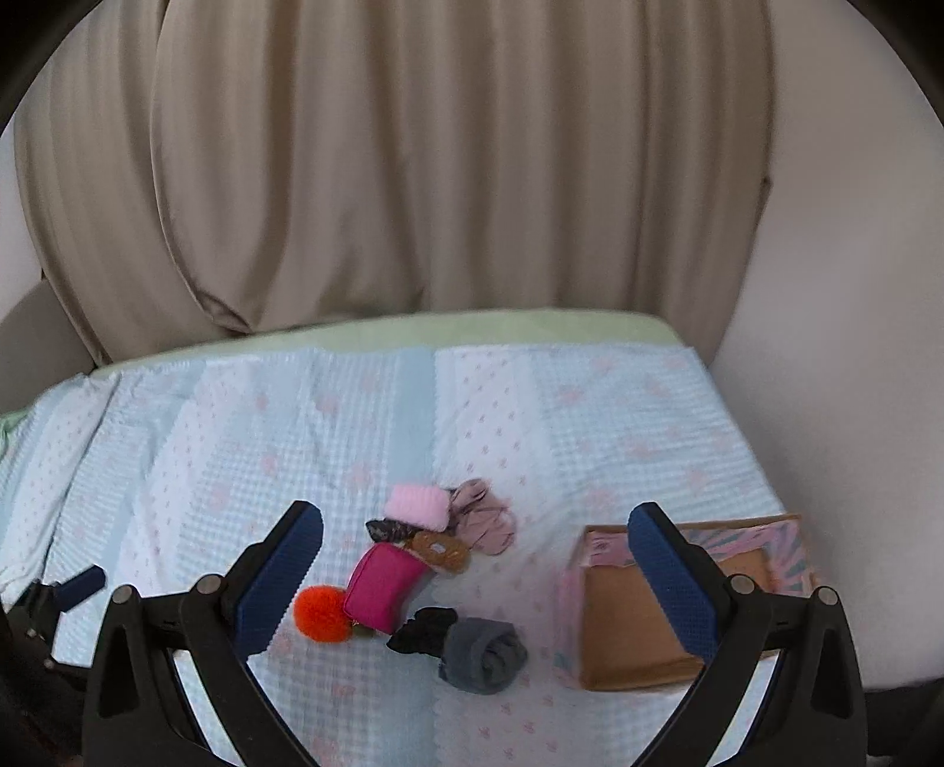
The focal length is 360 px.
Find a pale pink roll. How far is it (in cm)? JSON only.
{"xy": [416, 504], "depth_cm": 38.3}
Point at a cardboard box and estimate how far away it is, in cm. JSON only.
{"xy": [625, 625], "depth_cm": 29.8}
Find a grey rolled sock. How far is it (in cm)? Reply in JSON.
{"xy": [484, 654], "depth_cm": 25.9}
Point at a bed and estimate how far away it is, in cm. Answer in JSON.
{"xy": [619, 413], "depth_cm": 49.9}
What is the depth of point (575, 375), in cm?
55.3
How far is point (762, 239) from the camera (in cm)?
49.8
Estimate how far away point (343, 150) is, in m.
0.494
